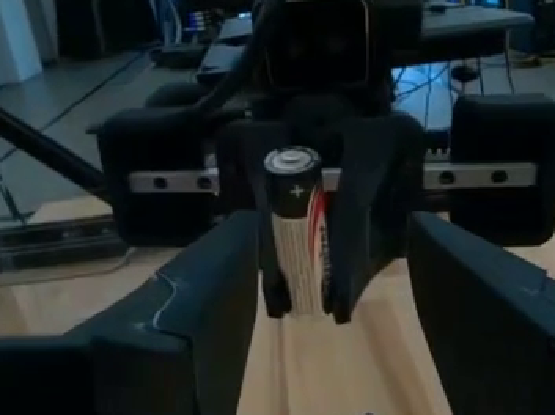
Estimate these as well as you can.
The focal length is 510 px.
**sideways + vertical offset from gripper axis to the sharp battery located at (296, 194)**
Left by 0.3 in / up by 0.0 in

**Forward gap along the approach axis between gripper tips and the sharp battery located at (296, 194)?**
Around 0.6 in

